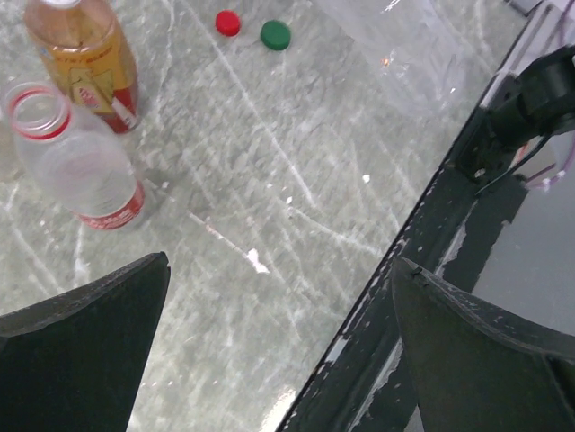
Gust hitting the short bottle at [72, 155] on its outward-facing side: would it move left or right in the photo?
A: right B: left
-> A
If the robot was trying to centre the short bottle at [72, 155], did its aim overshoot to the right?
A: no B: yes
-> B
